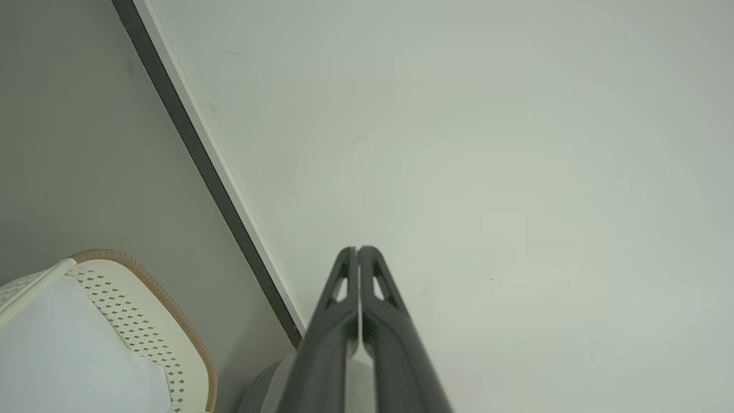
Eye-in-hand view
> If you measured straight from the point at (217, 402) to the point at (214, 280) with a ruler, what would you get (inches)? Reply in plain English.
The estimated distance from the point at (214, 280) to the point at (217, 402) is 10.1 inches.
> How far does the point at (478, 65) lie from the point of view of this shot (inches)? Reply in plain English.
From the look of it, the point at (478, 65) is 23.7 inches from the camera.
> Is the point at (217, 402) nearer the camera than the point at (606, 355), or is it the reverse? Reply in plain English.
In this photo, of the point at (217, 402) and the point at (606, 355), the one closer to the camera is the point at (217, 402).
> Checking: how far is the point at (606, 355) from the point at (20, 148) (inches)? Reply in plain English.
The direct distance between the point at (606, 355) and the point at (20, 148) works out to 51.8 inches.
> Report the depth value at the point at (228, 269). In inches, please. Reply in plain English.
The distance from the camera to the point at (228, 269) comes out to 30.5 inches.
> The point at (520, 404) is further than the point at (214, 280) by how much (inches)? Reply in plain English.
The depth of the point at (520, 404) exceeds that of the point at (214, 280) by 12.3 inches.
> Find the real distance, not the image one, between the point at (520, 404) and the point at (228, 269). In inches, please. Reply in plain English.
The segment joining the point at (520, 404) and the point at (228, 269) has a length of 38.9 inches.
